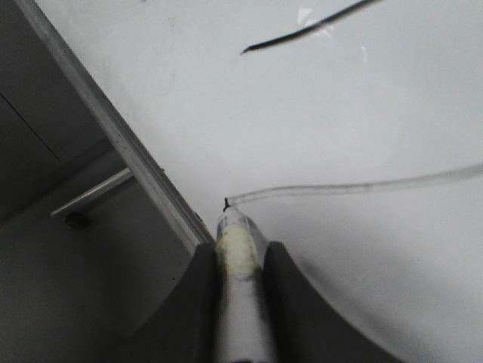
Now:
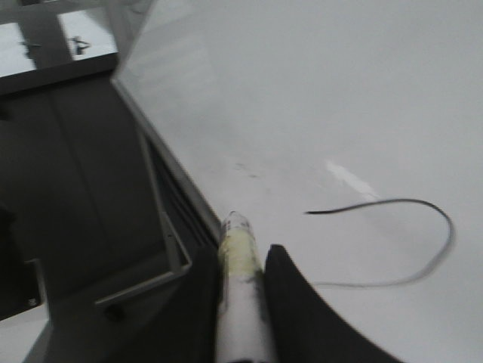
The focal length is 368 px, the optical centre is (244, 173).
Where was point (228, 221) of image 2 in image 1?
moved
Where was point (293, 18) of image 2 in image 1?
out of view
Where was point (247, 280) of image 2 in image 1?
moved
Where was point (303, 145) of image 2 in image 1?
out of view
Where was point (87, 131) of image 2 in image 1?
out of view
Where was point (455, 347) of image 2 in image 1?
out of view
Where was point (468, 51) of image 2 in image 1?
out of view
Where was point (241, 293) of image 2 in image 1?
moved
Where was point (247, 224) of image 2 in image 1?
moved
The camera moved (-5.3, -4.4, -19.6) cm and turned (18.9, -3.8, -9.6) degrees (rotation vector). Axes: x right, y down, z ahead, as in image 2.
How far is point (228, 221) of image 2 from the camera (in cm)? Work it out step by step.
In image 1: it moved, so can't triangulate
Estimated depth ~ 13.0 cm
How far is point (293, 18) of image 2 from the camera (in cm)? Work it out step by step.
In image 1: out of view, so can't triangulate
Estimated depth ~ 45.5 cm
